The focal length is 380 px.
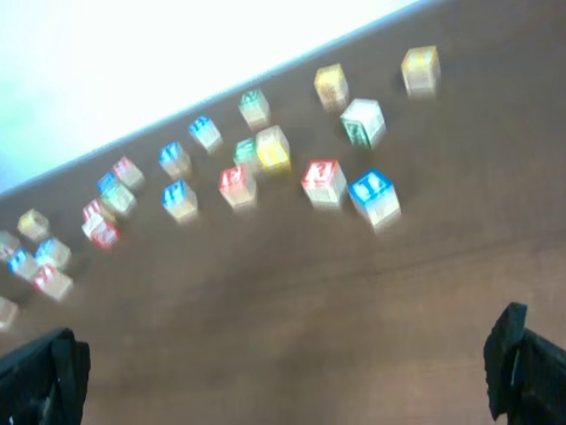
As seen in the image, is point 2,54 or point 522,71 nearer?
point 522,71

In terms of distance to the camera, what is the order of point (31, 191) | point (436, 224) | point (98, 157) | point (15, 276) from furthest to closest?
point (31, 191) → point (98, 157) → point (15, 276) → point (436, 224)

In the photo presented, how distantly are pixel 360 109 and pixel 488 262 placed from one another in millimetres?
201

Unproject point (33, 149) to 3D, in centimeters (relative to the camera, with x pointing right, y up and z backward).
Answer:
(-49.5, 12.5, -73.4)

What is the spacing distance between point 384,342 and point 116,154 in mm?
589

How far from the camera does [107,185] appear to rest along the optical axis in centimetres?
55.2

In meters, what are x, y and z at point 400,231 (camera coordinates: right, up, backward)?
(0.100, -0.017, -0.333)

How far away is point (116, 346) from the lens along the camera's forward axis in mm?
395

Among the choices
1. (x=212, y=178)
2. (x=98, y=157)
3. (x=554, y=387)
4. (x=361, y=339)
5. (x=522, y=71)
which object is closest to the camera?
(x=554, y=387)

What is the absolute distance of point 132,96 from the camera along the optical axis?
2.135 ft

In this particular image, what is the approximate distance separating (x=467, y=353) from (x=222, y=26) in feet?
1.73

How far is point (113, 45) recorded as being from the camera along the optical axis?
22.87 inches

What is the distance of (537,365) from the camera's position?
0.08 m

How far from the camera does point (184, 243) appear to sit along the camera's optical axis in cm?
44.6

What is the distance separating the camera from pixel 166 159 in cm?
52.4

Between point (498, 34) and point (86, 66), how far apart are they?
588 mm

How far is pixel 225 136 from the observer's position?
21.67 inches

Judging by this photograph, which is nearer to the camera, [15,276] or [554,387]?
[554,387]

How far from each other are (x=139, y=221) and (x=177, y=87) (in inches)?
10.12

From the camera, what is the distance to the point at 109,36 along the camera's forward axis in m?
0.57

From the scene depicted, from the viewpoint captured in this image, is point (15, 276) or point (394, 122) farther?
point (15, 276)

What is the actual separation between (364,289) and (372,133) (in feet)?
0.58

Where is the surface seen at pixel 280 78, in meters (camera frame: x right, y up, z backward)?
(-0.005, 0.206, -0.587)
